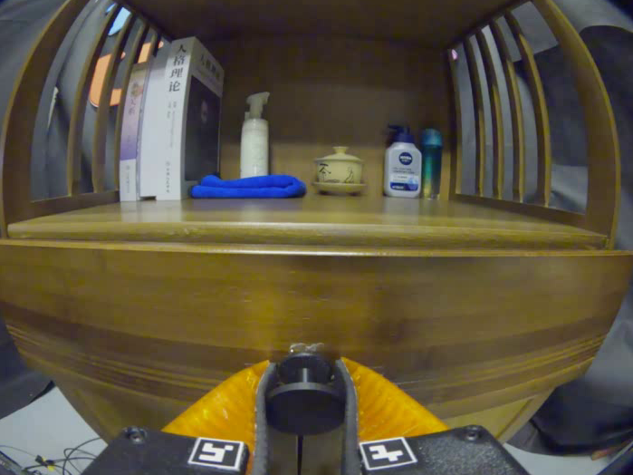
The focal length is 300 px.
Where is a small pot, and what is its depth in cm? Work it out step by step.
Pixel: (336, 168)
Edge pixels: (315, 164), (362, 164)
Apparent span = 362 − 315 = 47 px
Actual span ≈ 6.9 cm
Depth = focal length × actual span ÷ apparent span = 300 × 6.9 ÷ 47 = 44.0 cm
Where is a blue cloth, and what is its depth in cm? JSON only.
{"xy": [276, 186], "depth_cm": 35.9}
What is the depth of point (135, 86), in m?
0.29
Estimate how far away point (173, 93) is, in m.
0.29
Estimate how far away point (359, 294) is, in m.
0.14
